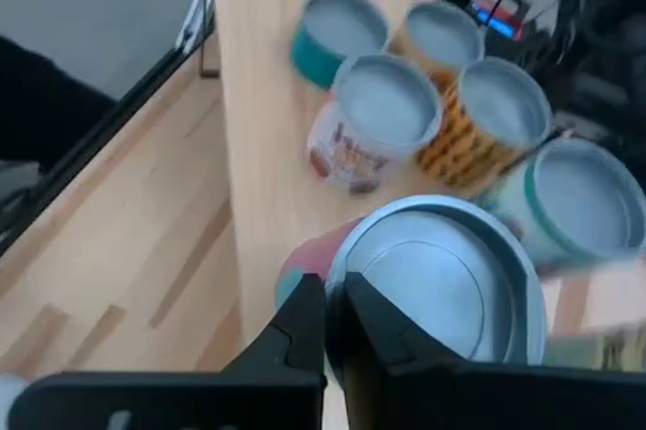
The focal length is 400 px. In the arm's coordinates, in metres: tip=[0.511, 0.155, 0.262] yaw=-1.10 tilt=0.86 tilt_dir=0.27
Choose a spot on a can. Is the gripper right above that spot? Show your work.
Can: pixel (379, 118)
Where the gripper would land: (230, 385)
Error right in the image ≈ 0.053 m
Error up in the image ≈ 0.120 m
Image right, in the arm's axes = (cos(yaw), sin(yaw)) = (cos(-1.10), sin(-1.10)) = (0.454, -0.891)
Image up, in the arm's axes = (-sin(yaw), cos(yaw)) = (0.891, 0.454)
Move = error right * image right + error up * image up = 0.053 * (0.454, -0.891) + 0.120 * (0.891, 0.454) = (0.131, 0.007) m
Target = tip + move = (0.511, 0.155) + (0.131, 0.007) = (0.642, 0.162) m
Distance to move = sqrt(0.131^2 + 0.007^2) = 0.131 m
Lined up (within 0.02 m)? 0.131 >= 0.02, so no
